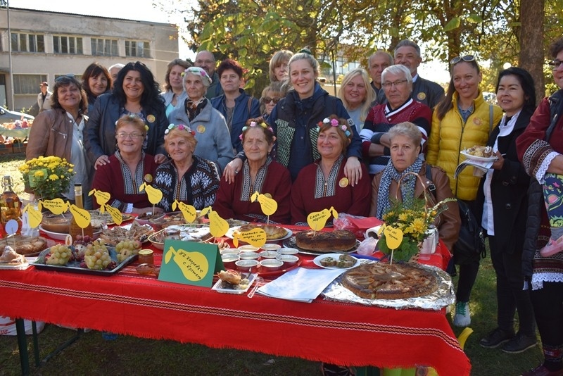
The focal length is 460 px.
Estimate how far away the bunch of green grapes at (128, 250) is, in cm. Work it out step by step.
Endpoints: (116, 255), (141, 243)
Physical size ≈ 15.4 cm
Size in the image = √((141 − 116)² + (255 − 243)²) = 28 px
Distance = focal length × physical size ÷ size in the image = 460 × 15.4 ÷ 28 = 253.0 cm
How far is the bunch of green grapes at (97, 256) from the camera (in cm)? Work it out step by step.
Endpoints: (99, 239), (99, 270)
Physical size ≈ 16.1 cm
Size in the image = 270 − 239 = 31 px
Distance = focal length × physical size ÷ size in the image = 460 × 16.1 ÷ 31 = 238.9 cm
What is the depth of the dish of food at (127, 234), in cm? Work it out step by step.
Endpoints: (100, 236), (154, 229)
Physical size ≈ 34.2 cm
Size in the image = √((154 − 100)² + (236 − 229)²) = 54 px
Distance = focal length × physical size ÷ size in the image = 460 × 34.2 ÷ 54 = 291.3 cm
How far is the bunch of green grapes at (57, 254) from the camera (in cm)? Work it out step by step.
Endpoints: (45, 256), (72, 256)
Physical size ≈ 14.2 cm
Size in the image = 72 − 45 = 27 px
Distance = focal length × physical size ÷ size in the image = 460 × 14.2 ÷ 27 = 241.9 cm
